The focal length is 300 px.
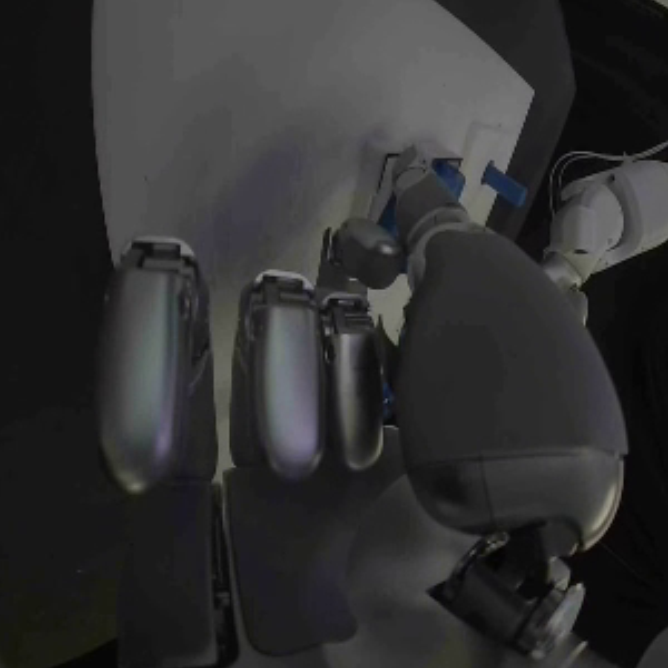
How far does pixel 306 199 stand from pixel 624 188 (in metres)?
0.472

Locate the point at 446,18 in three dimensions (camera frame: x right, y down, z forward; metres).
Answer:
(0.058, -0.134, 0.113)

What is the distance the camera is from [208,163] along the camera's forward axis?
0.295 feet

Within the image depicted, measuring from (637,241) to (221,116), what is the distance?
1.717 ft

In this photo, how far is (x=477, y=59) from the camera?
149 mm

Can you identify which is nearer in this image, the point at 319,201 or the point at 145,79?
the point at 145,79

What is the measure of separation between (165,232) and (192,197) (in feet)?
0.045

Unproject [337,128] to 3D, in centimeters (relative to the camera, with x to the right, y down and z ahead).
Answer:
(0.0, -7.1, 11.5)

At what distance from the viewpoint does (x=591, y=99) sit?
28.36 inches

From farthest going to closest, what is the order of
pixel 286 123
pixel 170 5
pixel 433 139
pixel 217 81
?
pixel 433 139, pixel 286 123, pixel 217 81, pixel 170 5

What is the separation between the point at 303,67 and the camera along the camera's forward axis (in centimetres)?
9.0

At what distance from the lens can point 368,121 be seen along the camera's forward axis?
0.124 m

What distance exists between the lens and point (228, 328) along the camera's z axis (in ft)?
0.461

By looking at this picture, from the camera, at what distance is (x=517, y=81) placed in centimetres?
20.7

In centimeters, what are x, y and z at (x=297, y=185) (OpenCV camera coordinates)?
(-1.7, -5.0, 12.1)

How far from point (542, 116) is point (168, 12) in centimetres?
48.8

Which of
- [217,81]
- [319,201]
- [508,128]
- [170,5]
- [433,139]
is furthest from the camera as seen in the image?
[508,128]

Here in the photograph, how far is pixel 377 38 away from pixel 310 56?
35mm

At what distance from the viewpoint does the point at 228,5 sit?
0.062 metres

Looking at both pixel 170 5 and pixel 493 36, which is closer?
pixel 170 5

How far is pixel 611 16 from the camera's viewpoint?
545mm

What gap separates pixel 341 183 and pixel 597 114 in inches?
51.85

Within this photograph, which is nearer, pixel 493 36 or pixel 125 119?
pixel 125 119
